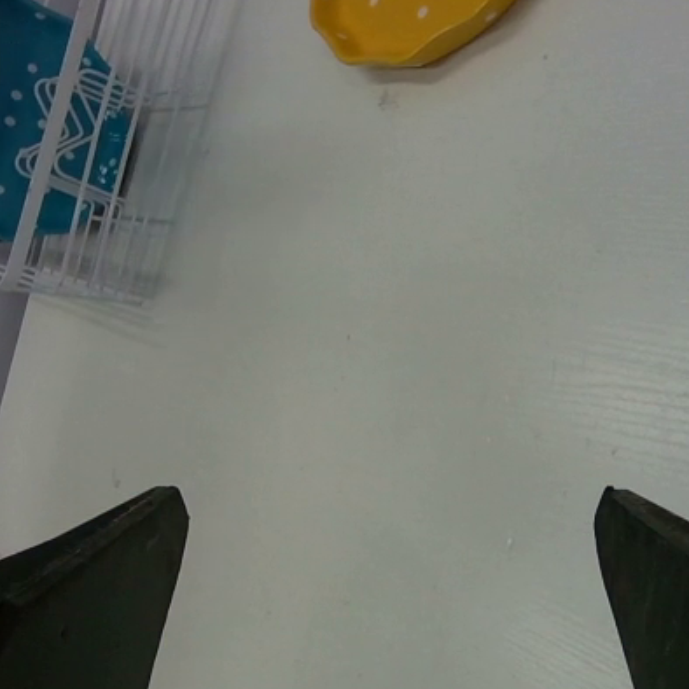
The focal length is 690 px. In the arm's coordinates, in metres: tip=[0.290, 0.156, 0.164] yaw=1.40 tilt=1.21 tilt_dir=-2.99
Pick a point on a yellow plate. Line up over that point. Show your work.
Yellow plate: pixel (385, 27)
Going straight down, the gripper lands at: (659, 531)
Offset right in the picture: about -0.129 m
Offset up in the picture: about 0.302 m
Picture right, in the arm's axes = (cos(yaw), sin(yaw)) = (cos(1.40), sin(1.40)) = (0.170, 0.985)
Picture up, in the arm's axes = (-sin(yaw), cos(yaw)) = (-0.985, 0.170)
Move = offset right * picture right + offset up * picture up = -0.129 * (0.170, 0.985) + 0.302 * (-0.985, 0.170) = (-0.319, -0.076) m
Goal = tip + move = (0.290, 0.156) + (-0.319, -0.076) = (-0.029, 0.080) m
Distance to move = sqrt((-0.319)^2 + (-0.076)^2) = 0.328 m
Lined up before the move (within 0.02 m)? 0.328 >= 0.02, so no
